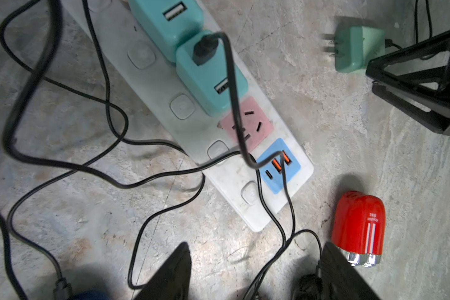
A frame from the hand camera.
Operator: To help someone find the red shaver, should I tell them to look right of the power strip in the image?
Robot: yes
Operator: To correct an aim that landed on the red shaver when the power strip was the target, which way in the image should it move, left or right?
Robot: left
